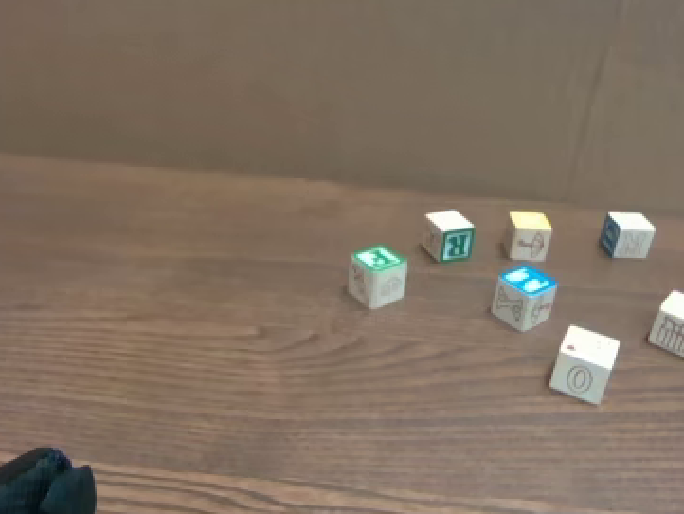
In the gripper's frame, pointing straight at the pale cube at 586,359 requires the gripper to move down.
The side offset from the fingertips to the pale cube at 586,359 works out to 12.3 cm to the right.
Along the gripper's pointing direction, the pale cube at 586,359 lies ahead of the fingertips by 22.4 cm.
